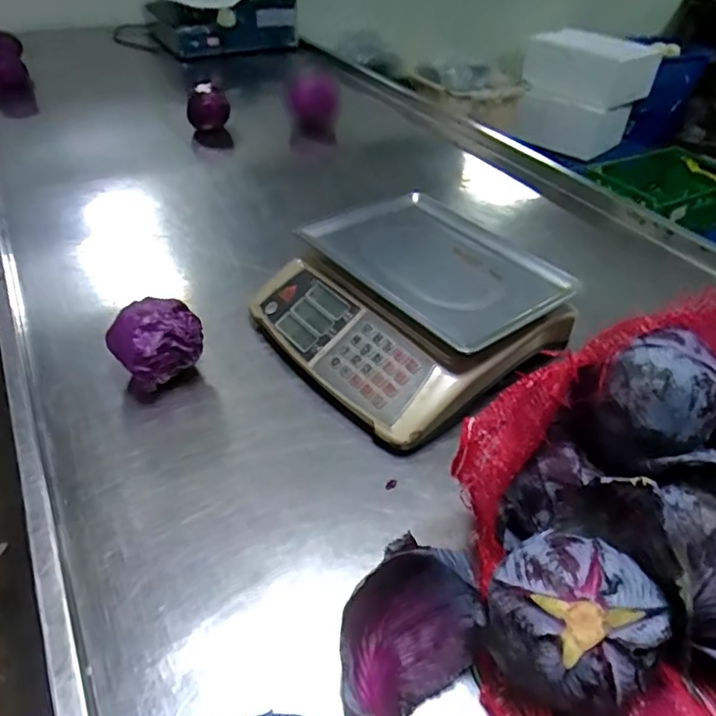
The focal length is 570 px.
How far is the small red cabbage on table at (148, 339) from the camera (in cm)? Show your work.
Edge pixels: (124, 367), (194, 313)
Real span ≈ 11.2 cm
Span in the image = √((194 − 124)² + (367 − 313)²) = 88 px
Distance = focal length × real span ÷ span in the image = 570 × 11.2 ÷ 88 = 72.5 cm
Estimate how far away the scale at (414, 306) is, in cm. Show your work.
Edge pixels: (301, 227), (493, 388)
Real span ≈ 35.2 cm
Span in the image = √((493 − 301)² + (388 − 227)²) = 251 px
Distance = focal length × real span ÷ span in the image = 570 × 35.2 ÷ 251 = 79.9 cm
